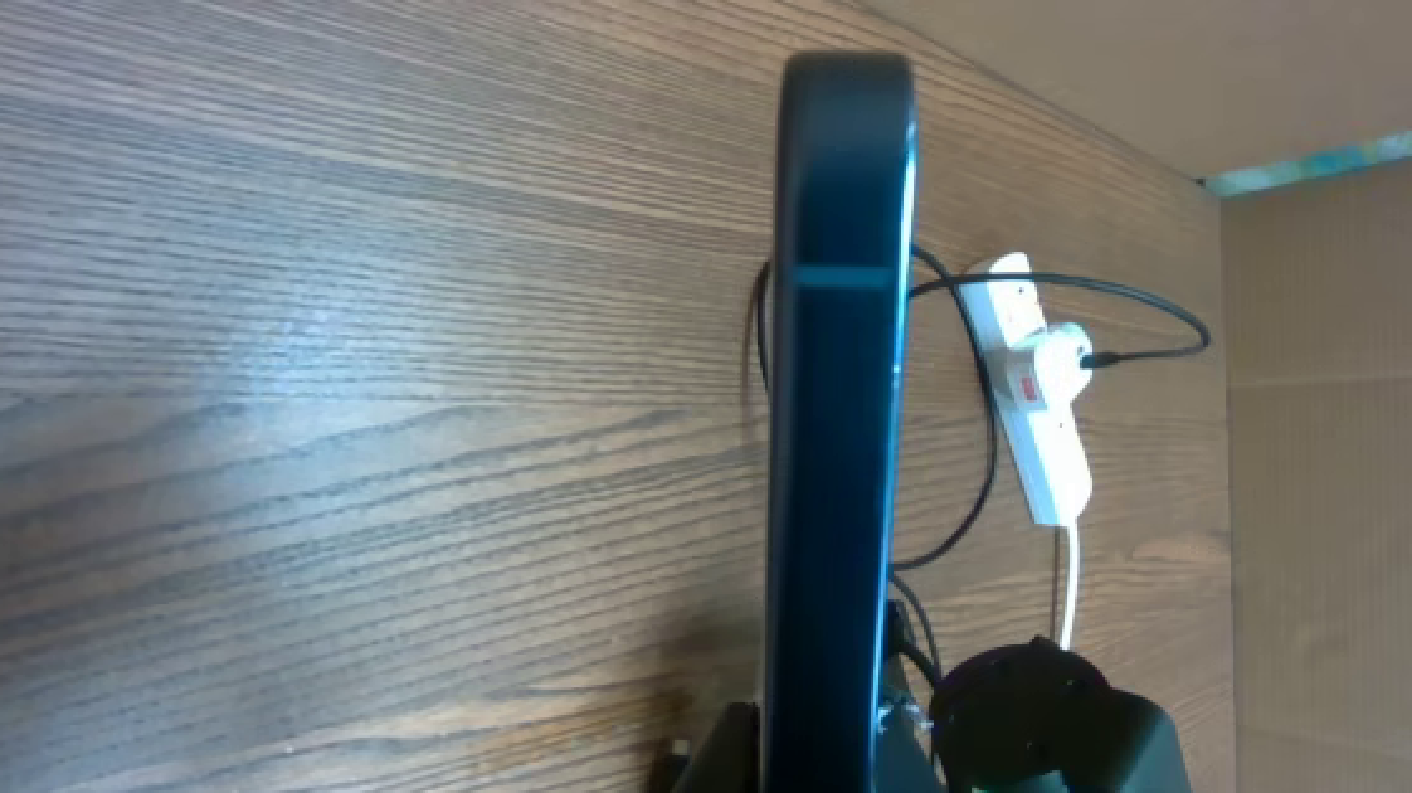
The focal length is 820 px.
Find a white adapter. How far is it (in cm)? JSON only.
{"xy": [1033, 353], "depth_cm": 54.9}
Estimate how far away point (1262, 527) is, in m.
0.903
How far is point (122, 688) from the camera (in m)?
0.260
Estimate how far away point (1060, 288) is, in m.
0.671
